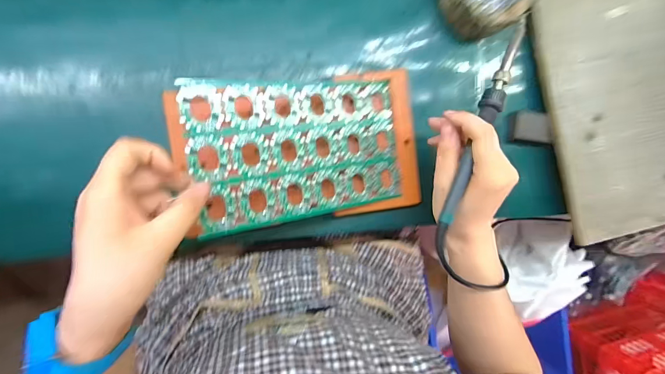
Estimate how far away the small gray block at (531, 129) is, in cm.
36.7
